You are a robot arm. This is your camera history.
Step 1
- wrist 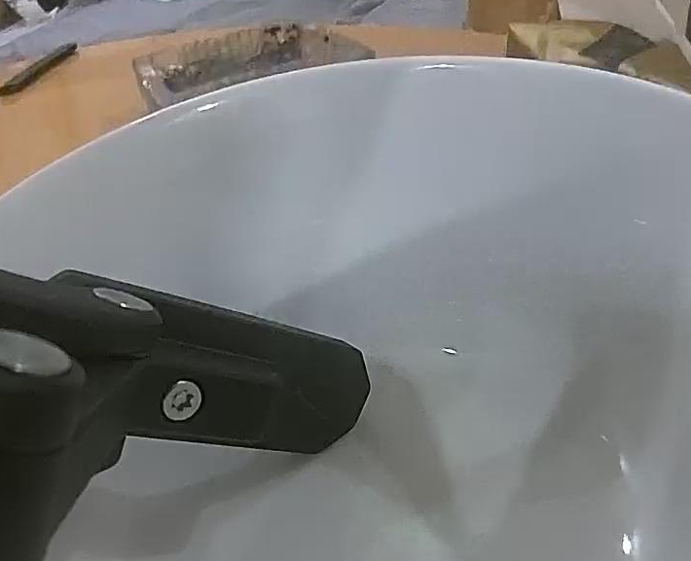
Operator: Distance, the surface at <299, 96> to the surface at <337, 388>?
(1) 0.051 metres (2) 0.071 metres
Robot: 1
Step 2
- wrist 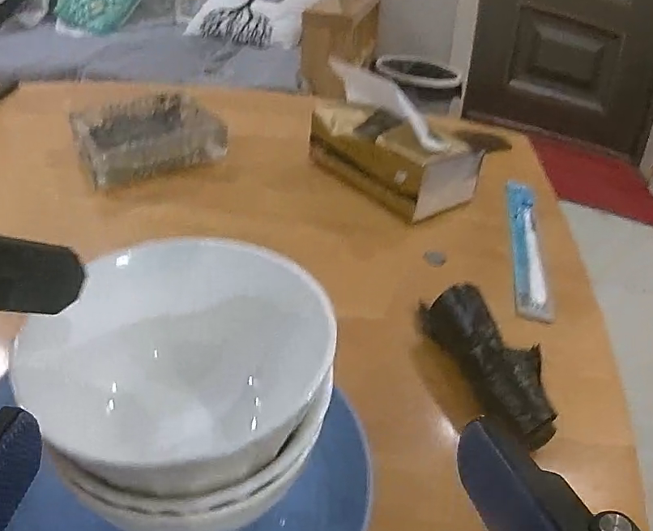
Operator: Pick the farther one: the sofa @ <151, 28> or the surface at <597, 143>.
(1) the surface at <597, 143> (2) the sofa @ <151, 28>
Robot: 1
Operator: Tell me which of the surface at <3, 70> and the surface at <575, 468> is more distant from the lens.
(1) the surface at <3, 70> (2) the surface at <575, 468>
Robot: 1
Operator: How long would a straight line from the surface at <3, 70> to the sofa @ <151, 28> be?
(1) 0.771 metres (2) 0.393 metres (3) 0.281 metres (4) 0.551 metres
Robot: 4
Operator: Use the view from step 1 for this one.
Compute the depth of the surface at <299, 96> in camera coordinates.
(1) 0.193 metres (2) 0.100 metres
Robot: 2
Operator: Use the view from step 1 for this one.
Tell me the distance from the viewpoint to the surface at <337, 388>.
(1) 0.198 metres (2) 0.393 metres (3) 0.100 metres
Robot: 3
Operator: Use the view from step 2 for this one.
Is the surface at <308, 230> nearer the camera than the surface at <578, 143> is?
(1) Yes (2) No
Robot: 1
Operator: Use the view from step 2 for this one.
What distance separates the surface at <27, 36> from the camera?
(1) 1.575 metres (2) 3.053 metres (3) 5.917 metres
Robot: 1
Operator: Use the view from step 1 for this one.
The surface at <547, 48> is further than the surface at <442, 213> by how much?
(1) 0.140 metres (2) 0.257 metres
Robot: 2
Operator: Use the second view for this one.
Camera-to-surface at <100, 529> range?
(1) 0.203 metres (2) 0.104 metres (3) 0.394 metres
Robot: 1
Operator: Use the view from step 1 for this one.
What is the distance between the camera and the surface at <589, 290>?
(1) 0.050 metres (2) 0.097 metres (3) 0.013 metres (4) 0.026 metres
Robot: 2
